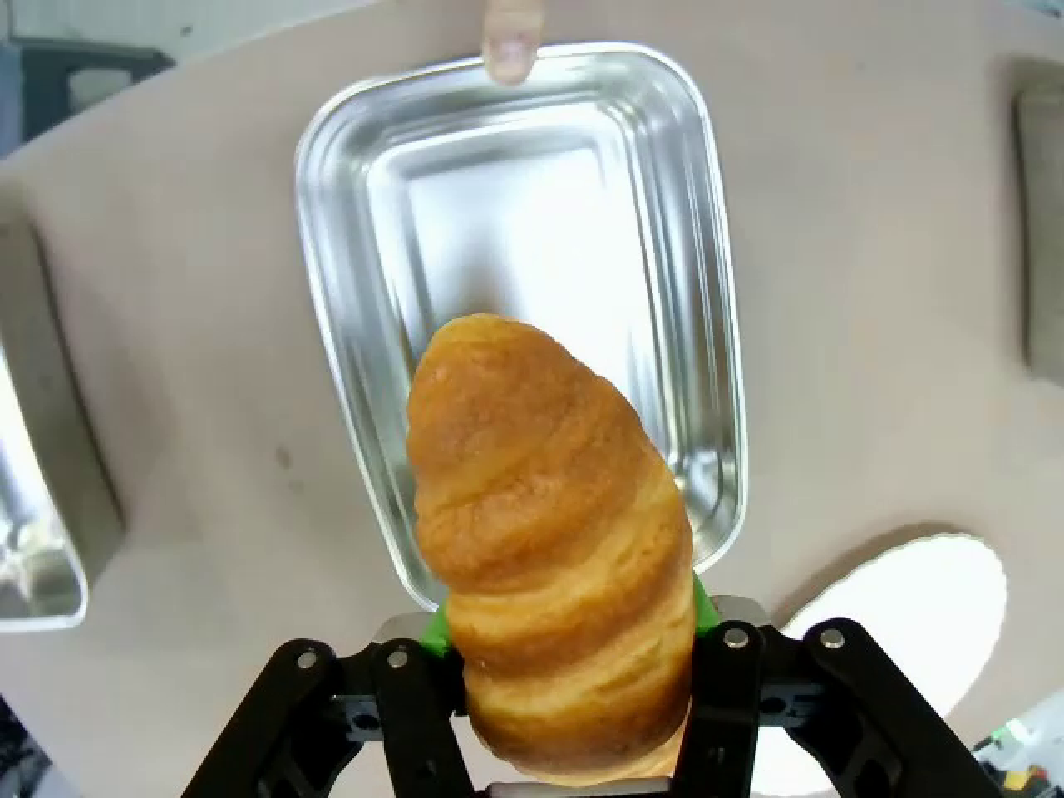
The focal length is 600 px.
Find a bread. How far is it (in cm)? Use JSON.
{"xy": [551, 547], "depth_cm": 9.5}
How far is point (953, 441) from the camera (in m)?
0.276
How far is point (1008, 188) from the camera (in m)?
0.233
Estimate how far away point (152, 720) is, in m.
0.289
